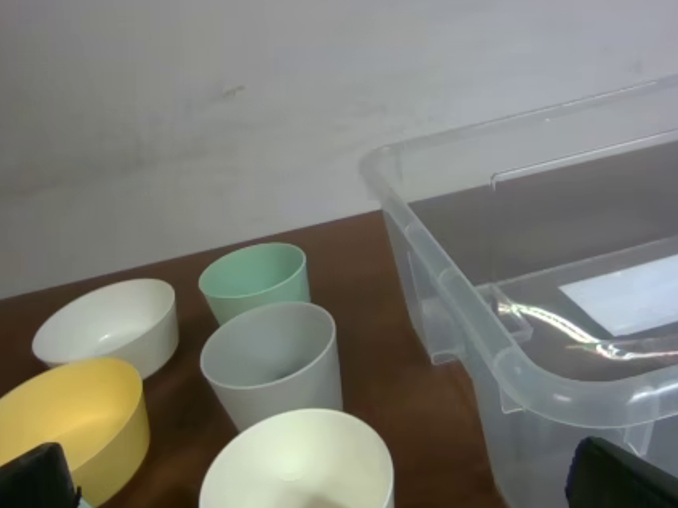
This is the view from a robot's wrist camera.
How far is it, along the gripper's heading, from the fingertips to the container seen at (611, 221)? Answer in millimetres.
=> 326
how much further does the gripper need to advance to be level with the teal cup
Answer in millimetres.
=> 290
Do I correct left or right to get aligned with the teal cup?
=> left
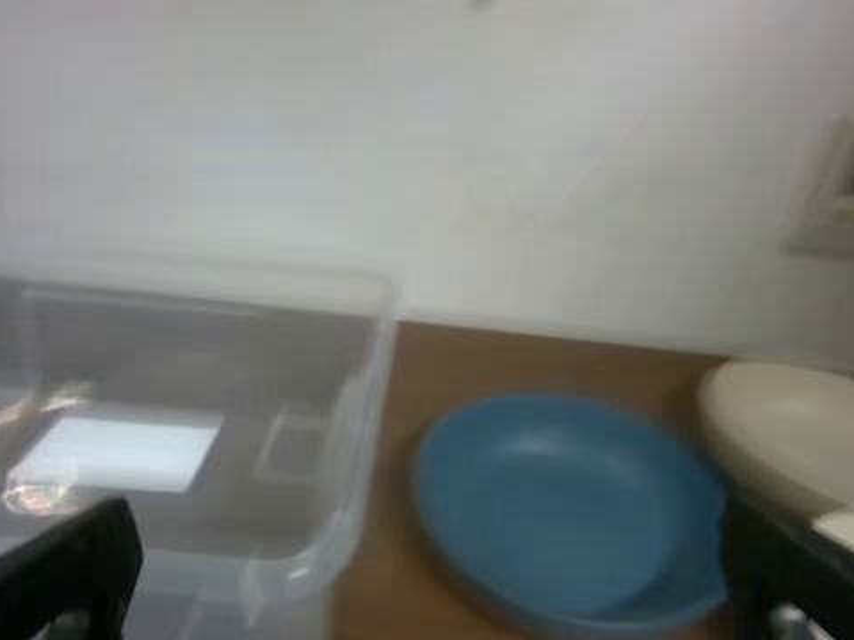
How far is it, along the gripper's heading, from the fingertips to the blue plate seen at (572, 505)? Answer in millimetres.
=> 245
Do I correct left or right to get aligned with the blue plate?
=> right
